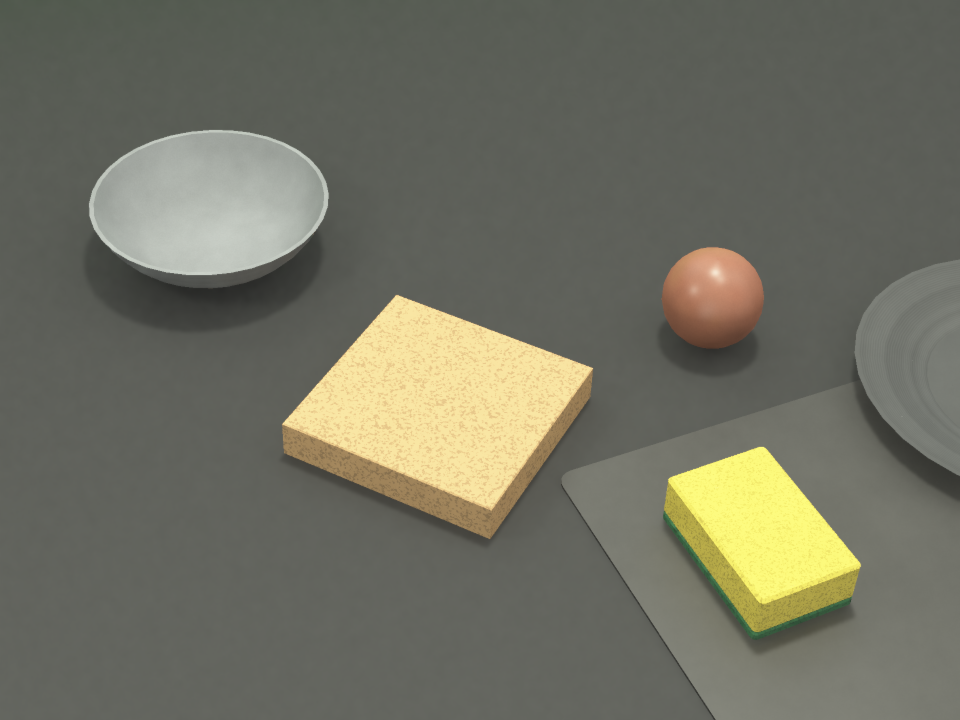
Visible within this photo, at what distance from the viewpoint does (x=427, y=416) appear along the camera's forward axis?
105.8cm

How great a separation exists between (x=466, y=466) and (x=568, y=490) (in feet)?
0.22

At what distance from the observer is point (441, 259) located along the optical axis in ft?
3.97

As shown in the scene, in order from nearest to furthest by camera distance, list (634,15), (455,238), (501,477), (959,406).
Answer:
(501,477) → (959,406) → (455,238) → (634,15)

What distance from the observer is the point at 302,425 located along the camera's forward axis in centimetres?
104.9

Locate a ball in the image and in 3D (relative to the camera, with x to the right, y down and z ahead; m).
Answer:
(712,298), at (0.149, -0.039, 1.105)

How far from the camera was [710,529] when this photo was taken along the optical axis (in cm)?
98.3

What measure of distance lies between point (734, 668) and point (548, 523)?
0.15 metres

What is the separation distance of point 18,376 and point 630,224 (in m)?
0.44

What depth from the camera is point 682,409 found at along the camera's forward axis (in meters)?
1.11

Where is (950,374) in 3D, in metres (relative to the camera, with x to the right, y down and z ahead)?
(0.308, 0.010, 1.130)

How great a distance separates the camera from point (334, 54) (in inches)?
55.08

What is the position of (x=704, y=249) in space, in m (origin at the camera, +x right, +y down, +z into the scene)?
(0.147, -0.072, 1.128)

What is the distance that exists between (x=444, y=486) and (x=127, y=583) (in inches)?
7.51

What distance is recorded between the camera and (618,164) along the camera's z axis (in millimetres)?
1300

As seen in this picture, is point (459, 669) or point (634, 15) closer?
point (459, 669)

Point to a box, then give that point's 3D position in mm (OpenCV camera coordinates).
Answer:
(439, 414), at (-25, 33, 1059)

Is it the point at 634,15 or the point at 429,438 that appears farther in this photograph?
the point at 634,15

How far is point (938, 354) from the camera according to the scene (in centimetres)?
114.4
